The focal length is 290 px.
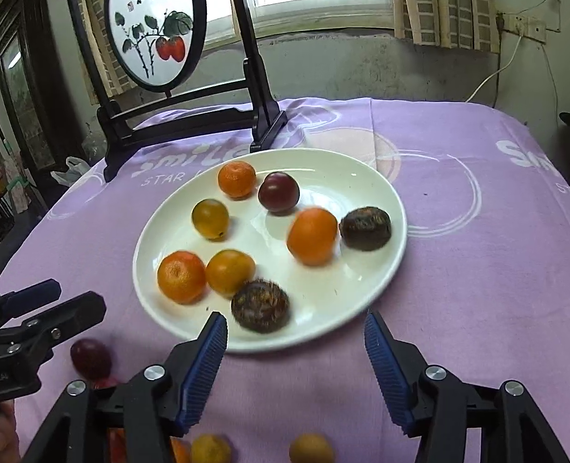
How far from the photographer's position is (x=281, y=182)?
0.919ft

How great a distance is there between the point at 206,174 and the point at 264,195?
0.100 meters

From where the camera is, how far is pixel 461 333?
0.539 feet

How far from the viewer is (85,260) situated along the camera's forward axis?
314mm

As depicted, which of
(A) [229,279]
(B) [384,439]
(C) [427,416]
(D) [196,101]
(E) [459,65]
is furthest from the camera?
(D) [196,101]

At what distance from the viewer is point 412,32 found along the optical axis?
577 millimetres

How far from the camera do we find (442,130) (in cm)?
35.5

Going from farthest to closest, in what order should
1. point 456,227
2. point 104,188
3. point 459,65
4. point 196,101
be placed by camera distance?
point 196,101 > point 459,65 > point 104,188 > point 456,227

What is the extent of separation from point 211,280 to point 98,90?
510 mm

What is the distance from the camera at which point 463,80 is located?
29.66 inches

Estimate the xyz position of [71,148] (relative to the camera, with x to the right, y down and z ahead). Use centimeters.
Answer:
(-121.2, -48.6, 122.8)

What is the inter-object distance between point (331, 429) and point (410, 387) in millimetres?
109

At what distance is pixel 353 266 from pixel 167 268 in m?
0.152

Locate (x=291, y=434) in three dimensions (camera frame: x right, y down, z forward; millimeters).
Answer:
(3, 127, 146)

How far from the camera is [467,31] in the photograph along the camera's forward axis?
539 millimetres

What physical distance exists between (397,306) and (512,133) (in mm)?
380

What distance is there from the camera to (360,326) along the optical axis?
0.194m

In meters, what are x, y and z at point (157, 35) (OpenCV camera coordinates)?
(-0.206, -0.316, 0.343)

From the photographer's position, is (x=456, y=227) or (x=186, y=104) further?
(x=186, y=104)

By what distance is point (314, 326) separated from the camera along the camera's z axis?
167mm

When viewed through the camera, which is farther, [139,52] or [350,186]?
[139,52]

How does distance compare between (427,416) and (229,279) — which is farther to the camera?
(229,279)

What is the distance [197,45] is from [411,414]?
17.28 inches
